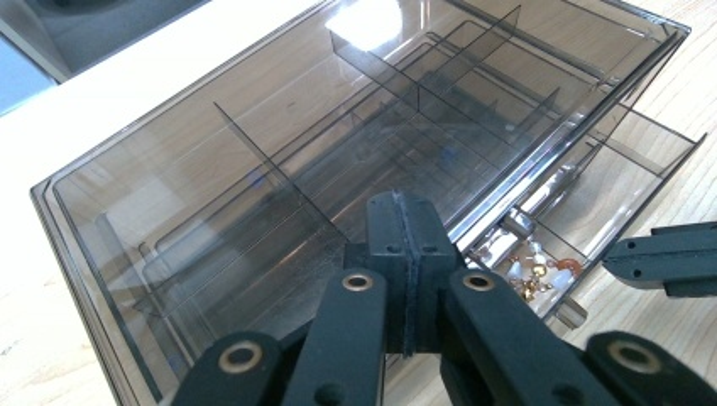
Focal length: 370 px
Which would the camera see as farther away: the point at (26, 109) or the point at (325, 318)? Answer in a sentence.
Between the point at (26, 109) and the point at (325, 318), the more distant from the lens is the point at (26, 109).
I'd like to know the distance between the point at (26, 109) and the point at (560, 323). Report lengths in centimetres. Answer in a sentence.
The distance of the point at (26, 109) from the point at (560, 323) is about 44.0 cm.
Please give distance of the point at (110, 207) from the point at (689, 171). Report lengths in centimetres. Answer in a sentence.
The actual distance between the point at (110, 207) and the point at (689, 171) is close to 32.4 cm.
please estimate depth for the point at (337, 43)
Report lengths in centimetres. Answer in a sentence.
The point at (337, 43) has a depth from the camera of 20.0 cm.
How far would I have to move to get from the point at (61, 296) to the point at (325, 318) in a straight line? Report lengths in centimetres. Answer in a sentence.
The vector from the point at (61, 296) to the point at (325, 318) has a length of 25.4 cm.
How far away does the point at (110, 207) sit from the point where this was shot? Report lengths in centimetres. Answer in a sentence.
The distance between the camera and the point at (110, 207) comes out to 16.8 cm.
how far away is the point at (689, 171) from the camera in this shot
Report lengths in centimetres. Tell me briefly.
The depth of the point at (689, 171) is 22.5 cm.
Say the depth of the point at (61, 296). Report lengths in centimetres. Tell me briefly.
The depth of the point at (61, 296) is 23.3 cm.
